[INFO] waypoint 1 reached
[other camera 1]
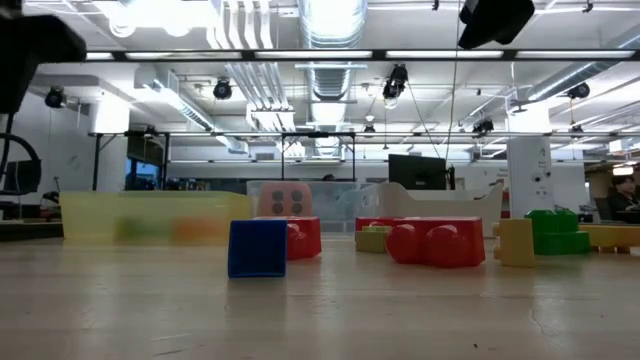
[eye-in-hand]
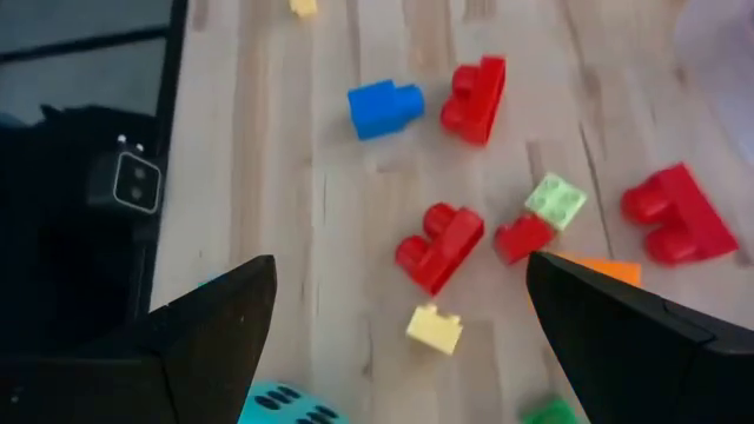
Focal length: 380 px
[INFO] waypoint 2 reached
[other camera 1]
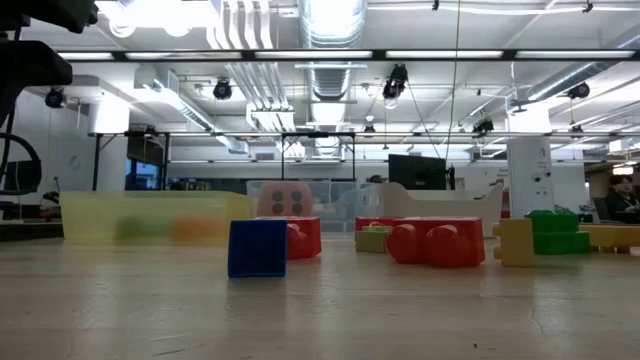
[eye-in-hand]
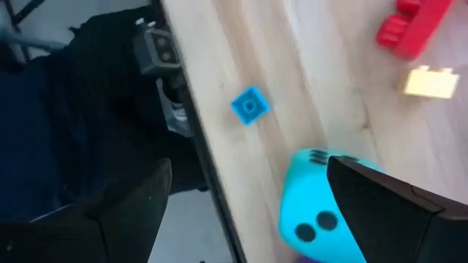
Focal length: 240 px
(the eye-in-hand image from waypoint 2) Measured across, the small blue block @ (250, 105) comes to 0.035 metres.
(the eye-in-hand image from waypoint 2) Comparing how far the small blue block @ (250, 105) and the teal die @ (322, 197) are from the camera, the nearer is the teal die.
